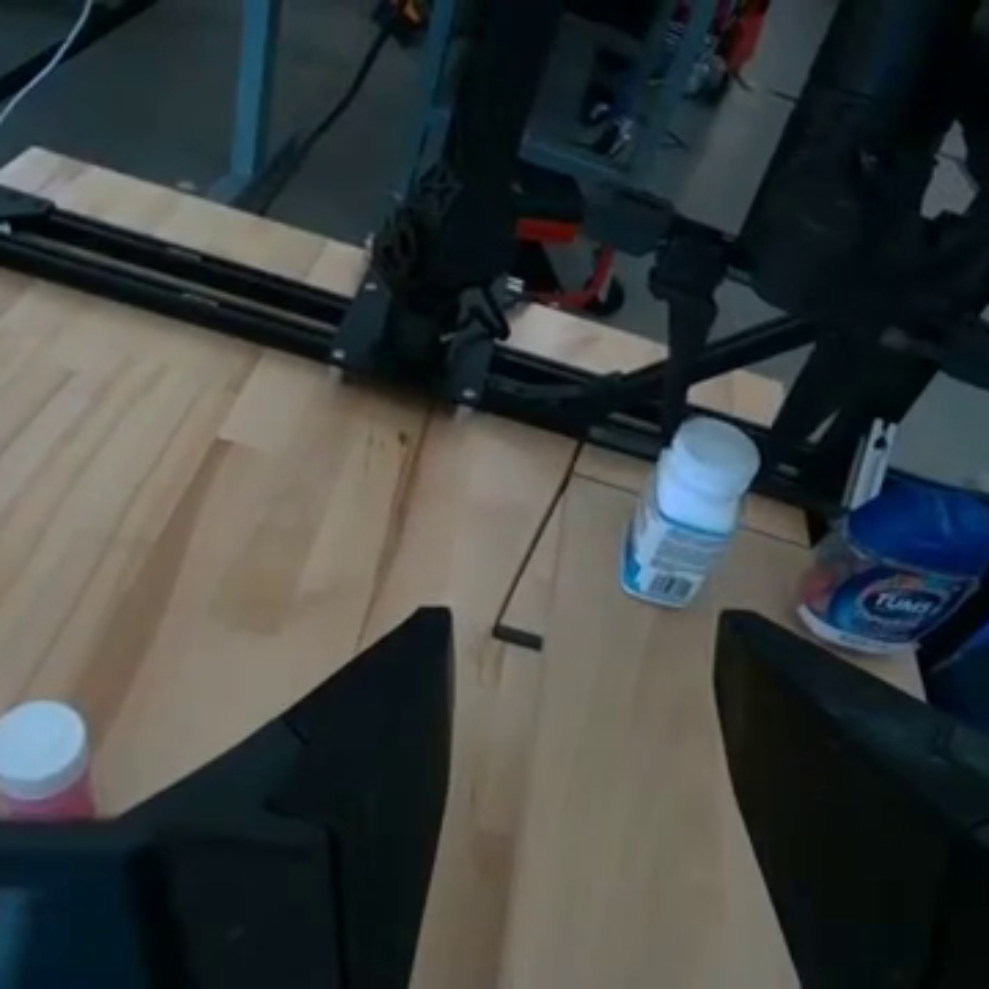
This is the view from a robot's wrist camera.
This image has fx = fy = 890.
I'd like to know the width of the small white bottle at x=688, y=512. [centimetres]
about 4.4 cm

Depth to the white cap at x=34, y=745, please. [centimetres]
about 38.0 cm

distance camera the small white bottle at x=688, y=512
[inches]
about 16.0 in

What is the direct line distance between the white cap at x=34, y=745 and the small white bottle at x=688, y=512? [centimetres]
about 30.4 cm

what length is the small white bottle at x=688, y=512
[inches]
about 3.6 in

